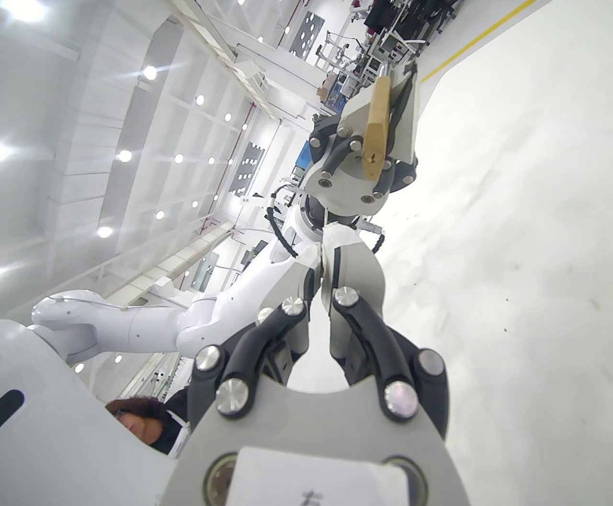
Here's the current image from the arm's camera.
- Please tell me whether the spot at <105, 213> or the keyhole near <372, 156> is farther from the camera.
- The more distant is the spot at <105, 213>.
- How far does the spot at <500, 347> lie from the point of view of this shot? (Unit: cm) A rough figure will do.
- Approximately 17 cm.
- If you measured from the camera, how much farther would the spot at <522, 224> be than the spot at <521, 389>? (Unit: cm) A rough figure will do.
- Around 6 cm deeper.
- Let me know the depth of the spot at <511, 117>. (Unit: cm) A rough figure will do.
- 27 cm, roughly.
